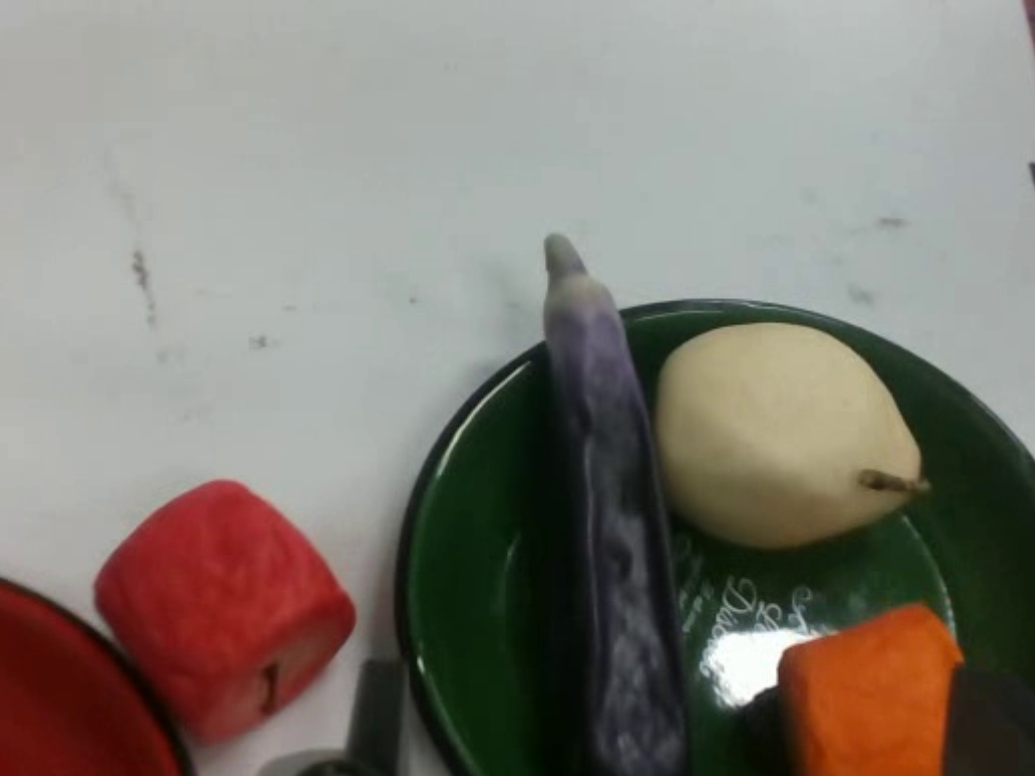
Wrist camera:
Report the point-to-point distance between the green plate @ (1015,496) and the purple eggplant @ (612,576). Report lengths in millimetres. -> My estimate is 146mm.
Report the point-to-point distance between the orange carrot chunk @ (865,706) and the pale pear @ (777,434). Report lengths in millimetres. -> My estimate is 87mm.
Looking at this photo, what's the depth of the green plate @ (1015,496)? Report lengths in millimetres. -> Estimated at 410mm.
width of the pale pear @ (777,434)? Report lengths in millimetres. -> Maybe 77mm.
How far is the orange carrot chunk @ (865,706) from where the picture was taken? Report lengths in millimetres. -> The camera is 346mm from the orange carrot chunk @ (865,706).
